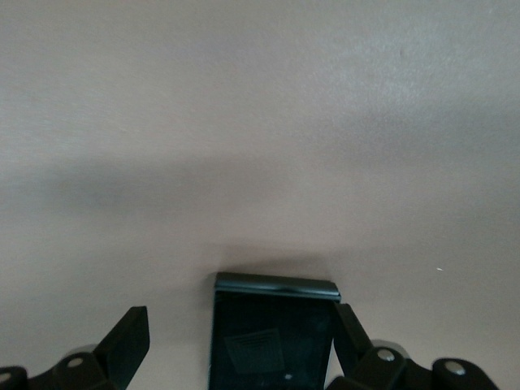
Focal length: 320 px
fingertips—the black phone distance? In cm, please. Round it. Answer in JSON.
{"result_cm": 2}
